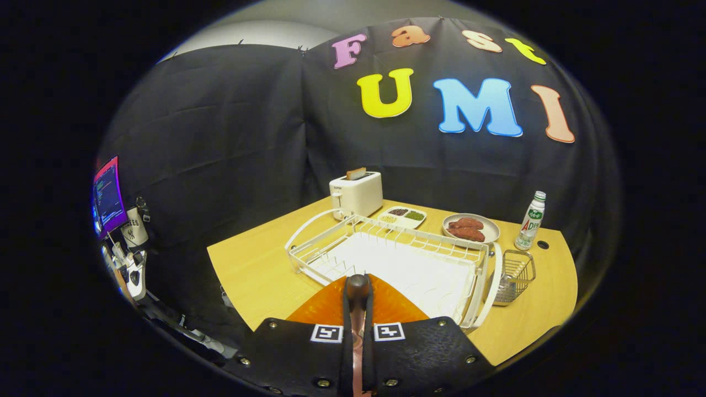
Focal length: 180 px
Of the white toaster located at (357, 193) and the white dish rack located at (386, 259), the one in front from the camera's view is the white dish rack.
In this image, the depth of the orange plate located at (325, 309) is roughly 85 mm.
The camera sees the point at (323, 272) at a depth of 388 mm.
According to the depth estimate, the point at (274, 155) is 982 mm from the camera.
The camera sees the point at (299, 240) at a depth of 548 mm.
